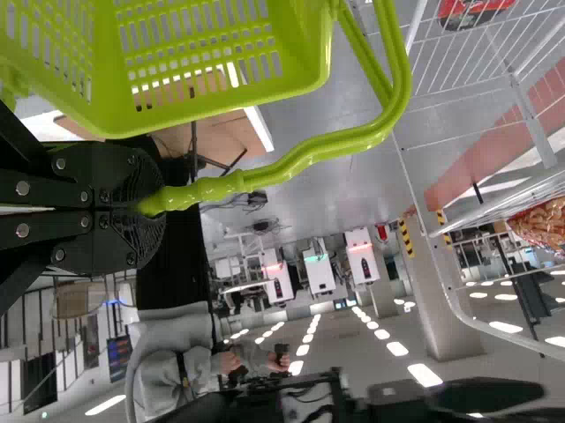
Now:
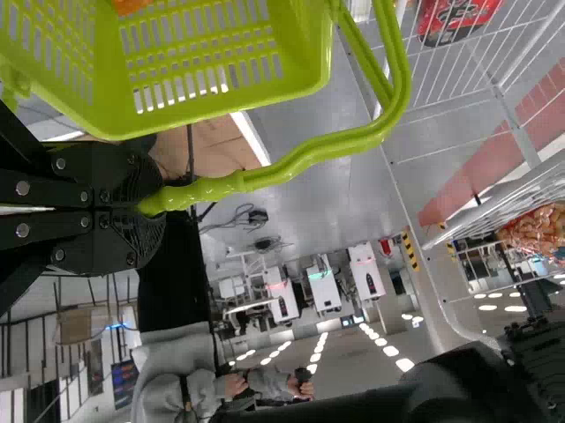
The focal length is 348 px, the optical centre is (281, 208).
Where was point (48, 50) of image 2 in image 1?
moved
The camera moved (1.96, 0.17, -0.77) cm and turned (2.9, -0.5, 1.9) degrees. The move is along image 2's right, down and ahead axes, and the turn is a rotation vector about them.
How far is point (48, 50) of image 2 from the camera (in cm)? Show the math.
In image 1: it moved, so can't triangulate
Depth by eye ≈ 25.7 cm
